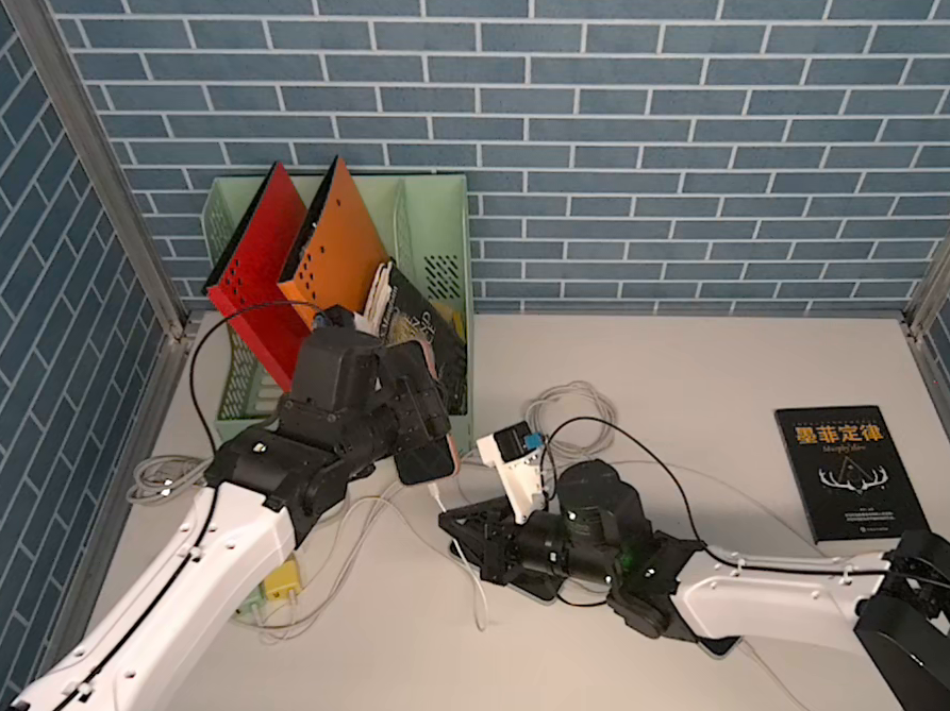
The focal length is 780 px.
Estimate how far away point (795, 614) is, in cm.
55.5
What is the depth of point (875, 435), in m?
1.078
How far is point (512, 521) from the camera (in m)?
0.740
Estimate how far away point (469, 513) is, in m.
0.786
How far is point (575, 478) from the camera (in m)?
0.688
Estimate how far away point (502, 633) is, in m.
0.907
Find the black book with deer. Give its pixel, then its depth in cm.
(854, 445), 106.2 cm
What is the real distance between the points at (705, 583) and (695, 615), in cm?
3.3
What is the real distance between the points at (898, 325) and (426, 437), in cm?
87.9
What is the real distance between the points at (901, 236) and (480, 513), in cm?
79.9
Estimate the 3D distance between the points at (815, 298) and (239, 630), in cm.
96.7
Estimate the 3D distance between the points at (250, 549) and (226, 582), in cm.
2.5
